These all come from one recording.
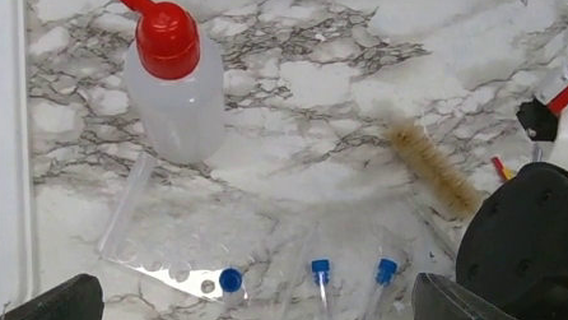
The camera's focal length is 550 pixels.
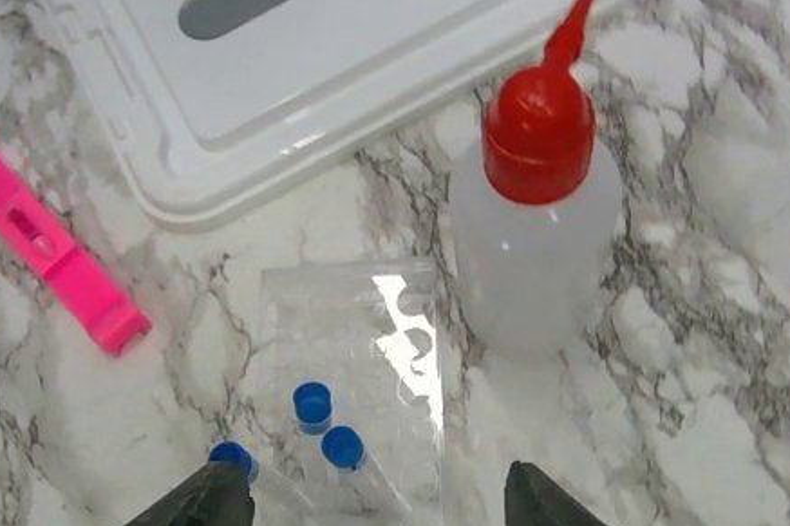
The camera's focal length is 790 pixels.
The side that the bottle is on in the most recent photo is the right.
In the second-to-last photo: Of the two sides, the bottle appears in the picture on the left.
